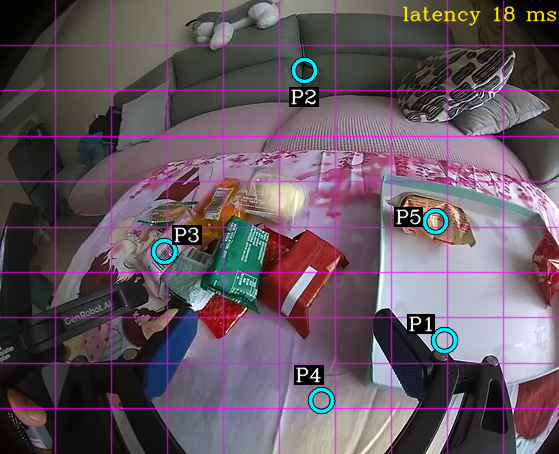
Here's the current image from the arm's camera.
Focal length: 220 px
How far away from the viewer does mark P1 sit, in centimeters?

12.8 cm

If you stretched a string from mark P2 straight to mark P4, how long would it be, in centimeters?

109.1 cm

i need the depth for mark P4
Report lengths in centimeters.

12.6 cm

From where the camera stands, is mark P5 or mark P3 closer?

mark P5

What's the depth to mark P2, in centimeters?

72.6 cm

